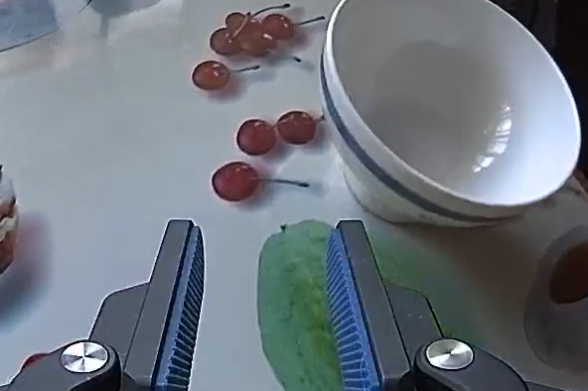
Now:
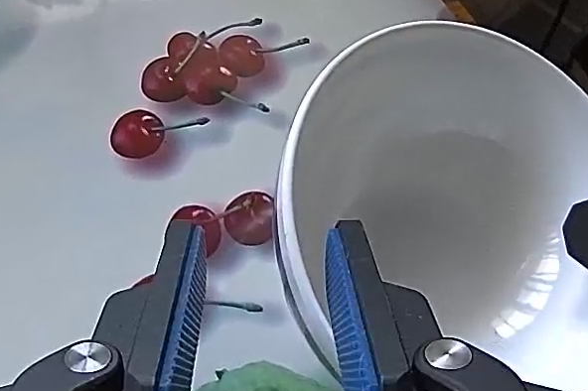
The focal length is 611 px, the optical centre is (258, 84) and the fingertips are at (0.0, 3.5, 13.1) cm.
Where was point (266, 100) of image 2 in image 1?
[299, 55]
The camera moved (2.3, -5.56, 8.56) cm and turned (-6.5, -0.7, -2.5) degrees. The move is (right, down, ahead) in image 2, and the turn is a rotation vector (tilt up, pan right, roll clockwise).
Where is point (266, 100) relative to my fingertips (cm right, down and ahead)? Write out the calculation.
In image 1: (299, 55)
Lens distortion: small
Without the rotation = (299, 55) rotated by (6.5, 0.7, 2.5) degrees = (310, -13)
Disparity in y = -13 - 100 = -113 px
Pixels from centre = -13 - 84 = -97 px
Depth = (focal length * move down - pixels from centre * move ahead) / disparity = (611 * (-5.56) - (-97) * 8.56) / (-113) = (-3397.16 - (-830.32)) / (-113) = -2566.84 / (-113) = 22.7 cm
Right of the camera = (x - centre x) * depth / focal length = (266 - 258) * 22.7 / 611 = 0.3 cm
Down from the camera = (y - centre y) * depth / focal length = (100 - 84) * 22.7 / 611 = 0.6 cm
From the fingertips = (right, down, depth) - fingertips = (0.3, 0.6, 22.7) - (0.0, 3.5, 13.1) = (0.3, -2.9, 9.6) cm
If I closed now, would that point be between the fingertips? no
